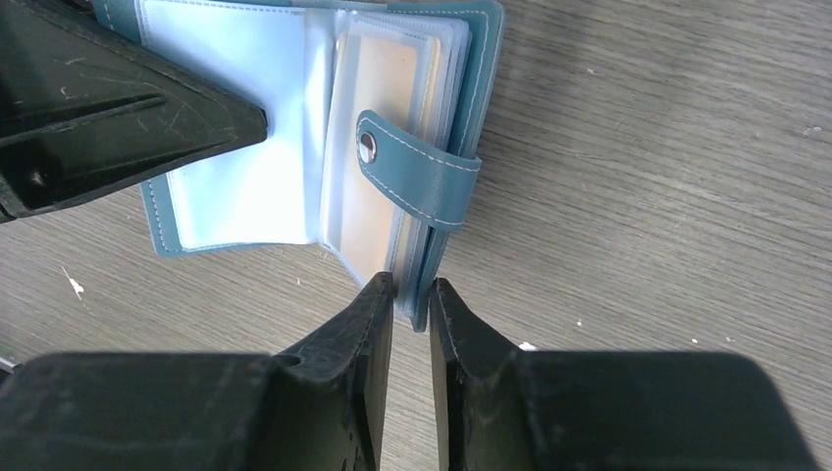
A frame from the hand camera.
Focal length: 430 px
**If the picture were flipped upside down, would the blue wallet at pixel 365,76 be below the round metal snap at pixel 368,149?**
yes

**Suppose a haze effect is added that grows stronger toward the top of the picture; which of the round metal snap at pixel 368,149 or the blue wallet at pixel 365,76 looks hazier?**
the blue wallet

